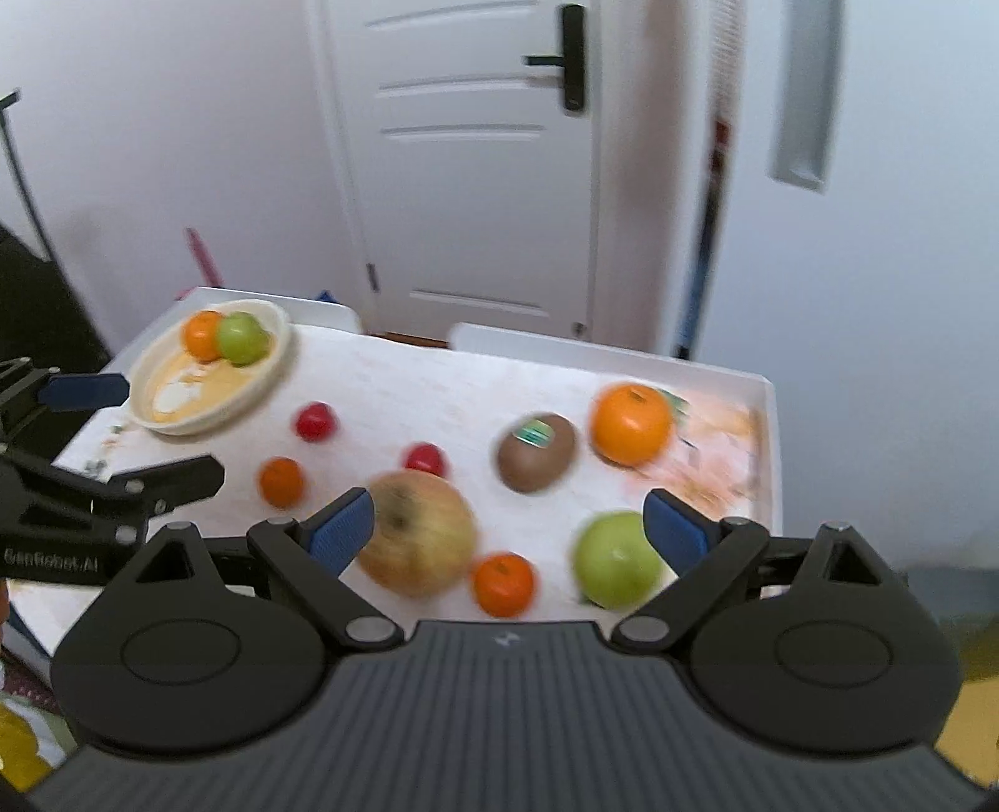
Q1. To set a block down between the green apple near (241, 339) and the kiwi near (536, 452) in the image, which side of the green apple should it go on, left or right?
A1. right

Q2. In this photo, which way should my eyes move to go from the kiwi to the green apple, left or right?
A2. left

